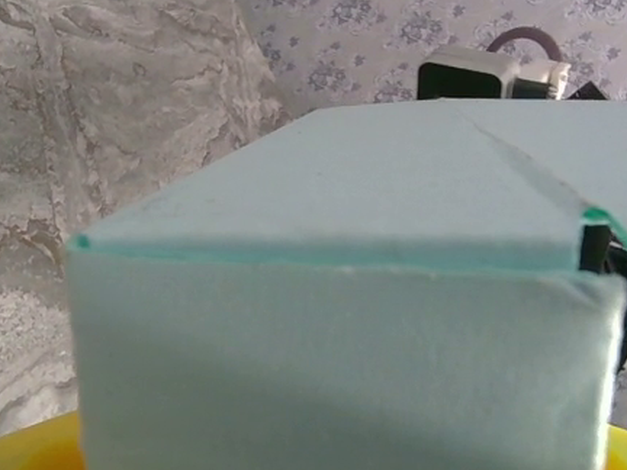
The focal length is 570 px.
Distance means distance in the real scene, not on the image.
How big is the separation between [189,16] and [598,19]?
422 millimetres

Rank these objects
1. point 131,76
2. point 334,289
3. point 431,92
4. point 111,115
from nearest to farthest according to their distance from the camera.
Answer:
point 334,289, point 431,92, point 111,115, point 131,76

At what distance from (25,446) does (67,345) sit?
0.26 metres

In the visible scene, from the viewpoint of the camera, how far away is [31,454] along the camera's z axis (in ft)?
0.22

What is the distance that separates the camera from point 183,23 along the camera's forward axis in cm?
51.0

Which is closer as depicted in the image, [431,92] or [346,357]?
[346,357]

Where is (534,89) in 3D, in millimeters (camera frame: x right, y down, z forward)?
(98, -65, 248)

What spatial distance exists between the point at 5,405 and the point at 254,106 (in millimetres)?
384

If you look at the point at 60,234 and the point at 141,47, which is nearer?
the point at 60,234

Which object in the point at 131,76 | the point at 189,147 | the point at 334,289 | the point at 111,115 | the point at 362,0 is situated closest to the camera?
the point at 334,289

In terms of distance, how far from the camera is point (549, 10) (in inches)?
23.38

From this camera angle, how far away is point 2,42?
0.33 m

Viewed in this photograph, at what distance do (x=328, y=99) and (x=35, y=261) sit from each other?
0.47 m

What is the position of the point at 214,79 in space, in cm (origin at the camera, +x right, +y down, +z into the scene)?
(-9.4, -14.7, 52.8)

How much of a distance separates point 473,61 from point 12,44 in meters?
0.27

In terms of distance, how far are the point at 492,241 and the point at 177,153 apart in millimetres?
420

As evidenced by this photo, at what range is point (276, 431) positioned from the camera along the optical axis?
4.8 centimetres

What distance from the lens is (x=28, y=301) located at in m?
0.29

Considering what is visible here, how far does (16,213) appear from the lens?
0.30m

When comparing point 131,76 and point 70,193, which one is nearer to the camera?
point 70,193

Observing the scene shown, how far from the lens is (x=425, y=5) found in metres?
0.63

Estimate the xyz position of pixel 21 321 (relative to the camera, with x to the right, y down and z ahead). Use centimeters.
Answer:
(-14.6, 4.3, 28.7)

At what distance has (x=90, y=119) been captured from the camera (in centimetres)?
37.2
